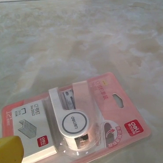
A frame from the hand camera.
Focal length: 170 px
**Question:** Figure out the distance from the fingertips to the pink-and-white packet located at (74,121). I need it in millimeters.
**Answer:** 61 mm

